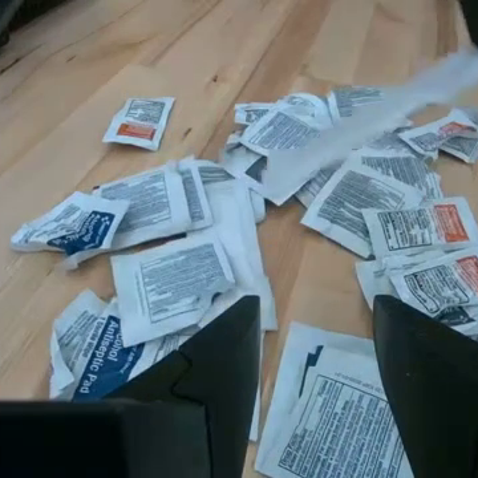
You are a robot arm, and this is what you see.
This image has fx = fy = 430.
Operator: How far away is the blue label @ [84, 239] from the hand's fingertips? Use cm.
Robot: approx 13.8 centimeters
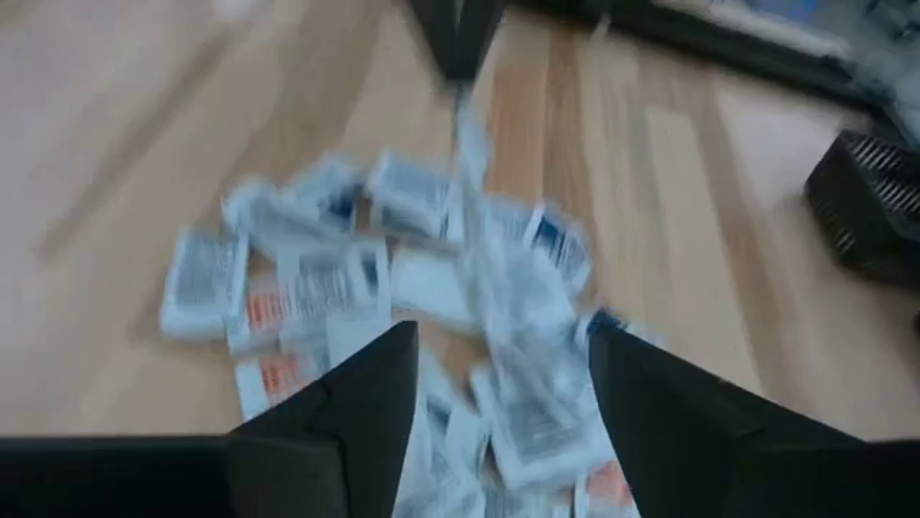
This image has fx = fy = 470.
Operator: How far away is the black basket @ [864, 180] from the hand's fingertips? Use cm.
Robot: approx 34.2 centimeters
